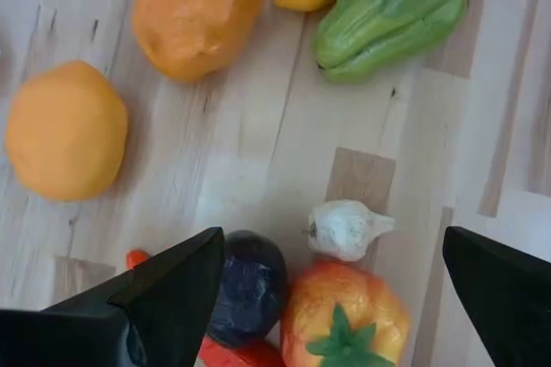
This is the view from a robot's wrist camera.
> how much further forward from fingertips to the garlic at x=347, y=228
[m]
0.084 metres
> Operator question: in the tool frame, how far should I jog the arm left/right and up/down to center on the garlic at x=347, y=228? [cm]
1.6 centimetres right, 3.7 centimetres down
